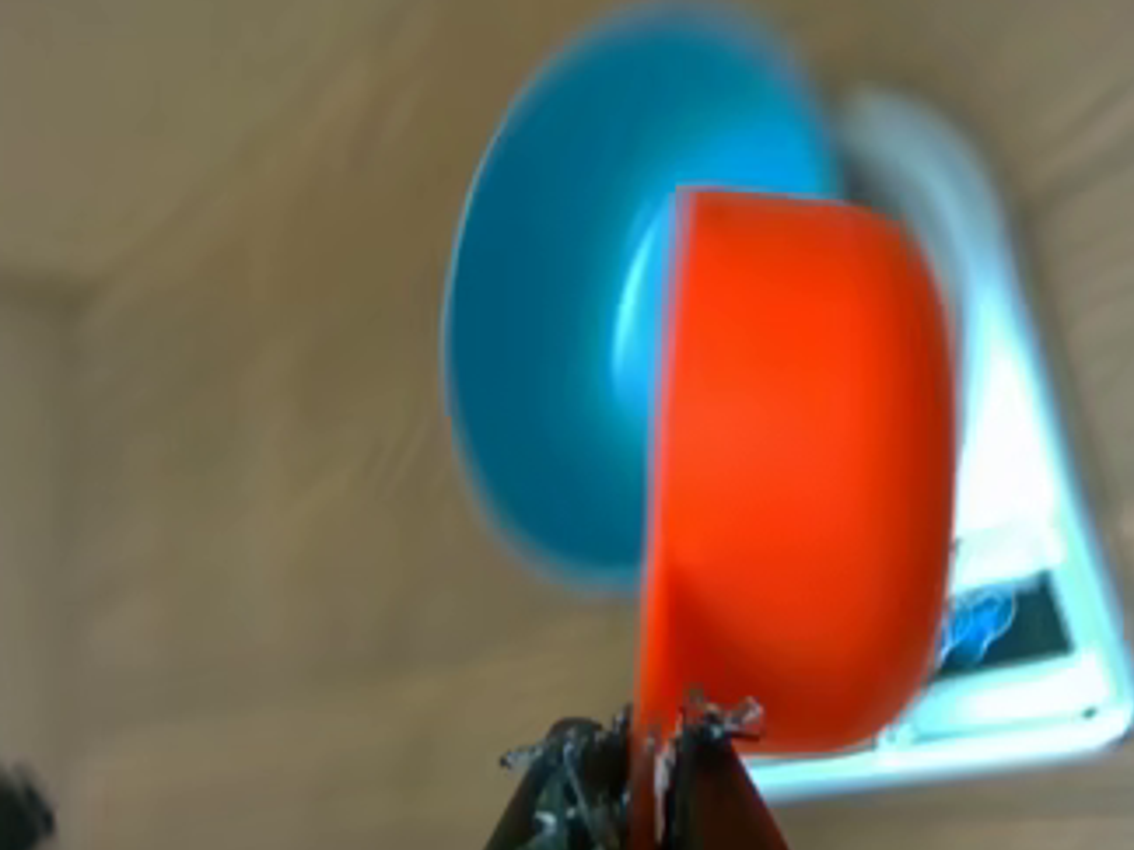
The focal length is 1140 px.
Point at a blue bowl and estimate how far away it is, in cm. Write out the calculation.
Location: (670, 106)
Edges: (488, 510), (742, 15)
Span in the image = √((742 − 488)² + (510 − 15)²) = 556 px
True span ≈ 17.0 cm
Depth = focal length × true span / span in the image = 1140 × 17.0 / 556 = 34.9 cm
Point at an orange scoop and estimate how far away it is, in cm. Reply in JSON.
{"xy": [803, 431], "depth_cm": 9.7}
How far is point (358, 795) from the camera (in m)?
0.58
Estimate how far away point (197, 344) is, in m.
0.79
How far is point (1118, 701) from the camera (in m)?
0.30
